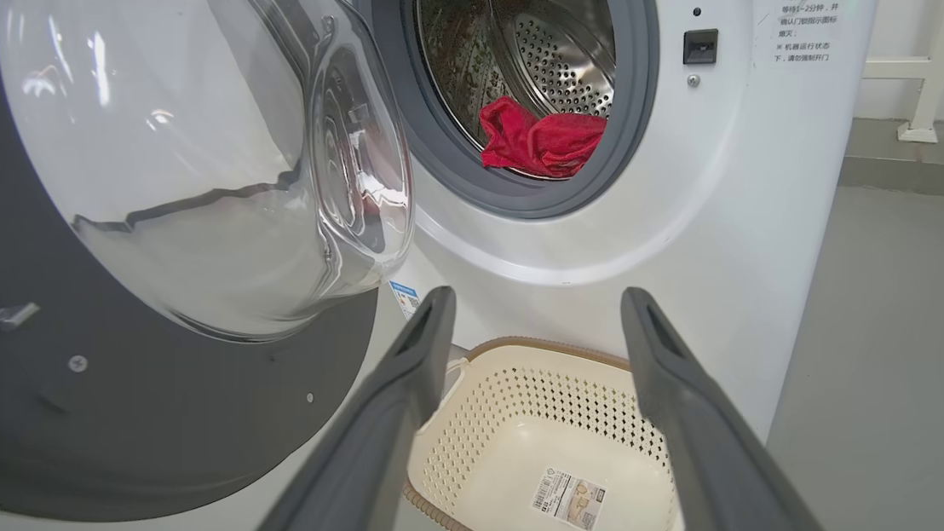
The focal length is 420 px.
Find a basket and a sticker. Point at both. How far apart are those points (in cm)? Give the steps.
Basket: at (538, 463), depth ≈ 53.2 cm
Sticker: at (568, 499), depth ≈ 48.9 cm
Difference across the image ≈ 3.9 cm
Depth difference = 53.2 - 48.9 = 4.3 cm
Straight-line distance = sqrt(difference across the image^2 + depth difference^2) = sqrt(3.9^2 + 4.3^2) = 5.8 cm
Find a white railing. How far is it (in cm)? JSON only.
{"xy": [939, 68], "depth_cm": 79.7}
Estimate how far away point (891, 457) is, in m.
0.465
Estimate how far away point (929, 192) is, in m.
0.828
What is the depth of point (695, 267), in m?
0.367
